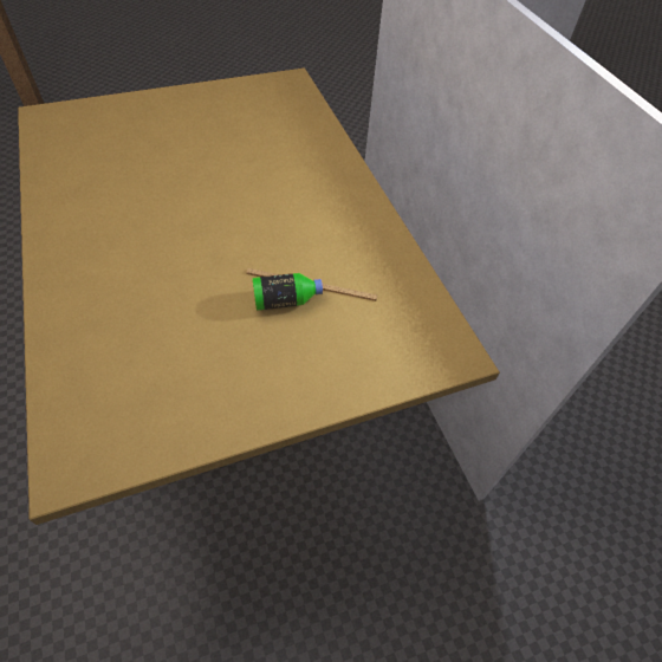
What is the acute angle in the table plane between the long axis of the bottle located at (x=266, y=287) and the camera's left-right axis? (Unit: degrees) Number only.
11
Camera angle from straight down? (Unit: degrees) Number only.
36
